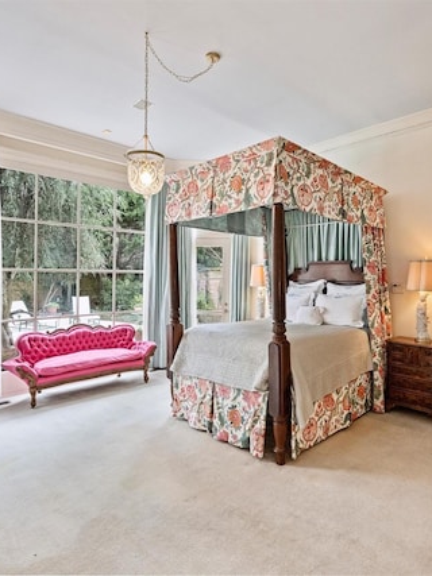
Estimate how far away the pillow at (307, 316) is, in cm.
430.5
